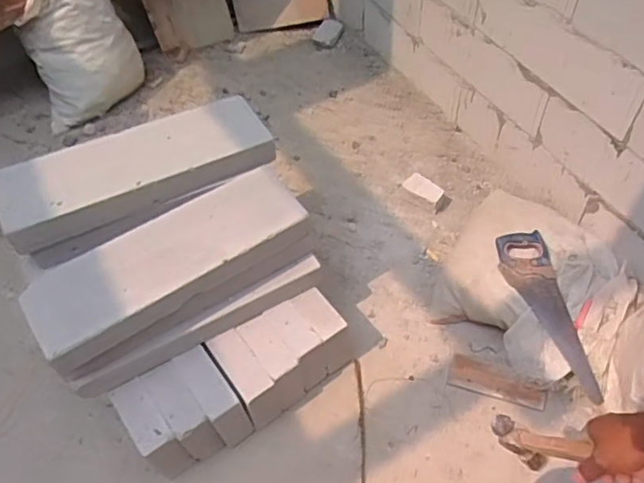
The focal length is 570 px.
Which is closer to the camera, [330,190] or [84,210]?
[84,210]

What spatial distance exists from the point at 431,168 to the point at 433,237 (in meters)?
0.285

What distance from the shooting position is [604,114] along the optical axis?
4.560 ft

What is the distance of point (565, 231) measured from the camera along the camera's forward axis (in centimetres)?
149.5

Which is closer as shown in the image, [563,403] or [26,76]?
[563,403]

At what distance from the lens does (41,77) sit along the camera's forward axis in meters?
2.066

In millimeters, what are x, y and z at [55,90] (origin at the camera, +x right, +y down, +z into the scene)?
(-886, -511, 2058)

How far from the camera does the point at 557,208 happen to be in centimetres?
167.3

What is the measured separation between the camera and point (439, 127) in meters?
1.966

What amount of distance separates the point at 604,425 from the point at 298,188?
1359 mm

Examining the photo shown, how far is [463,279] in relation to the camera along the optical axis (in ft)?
4.903

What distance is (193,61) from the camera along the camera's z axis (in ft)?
7.330

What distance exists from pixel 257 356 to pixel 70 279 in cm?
42.5

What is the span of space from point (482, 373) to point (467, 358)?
0.059m

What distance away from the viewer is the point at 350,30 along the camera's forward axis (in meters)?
2.210

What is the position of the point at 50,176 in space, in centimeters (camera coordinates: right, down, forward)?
(-56.2, -13.8, 128.5)

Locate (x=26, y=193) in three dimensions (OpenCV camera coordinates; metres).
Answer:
(-0.600, -0.099, 1.262)

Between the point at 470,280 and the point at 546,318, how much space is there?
217mm

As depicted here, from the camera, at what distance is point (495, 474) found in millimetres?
1313

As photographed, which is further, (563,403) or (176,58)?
(176,58)

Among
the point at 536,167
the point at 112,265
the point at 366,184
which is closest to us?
the point at 112,265

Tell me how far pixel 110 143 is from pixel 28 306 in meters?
0.382

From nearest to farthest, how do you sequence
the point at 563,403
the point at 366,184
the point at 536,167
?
the point at 563,403
the point at 536,167
the point at 366,184
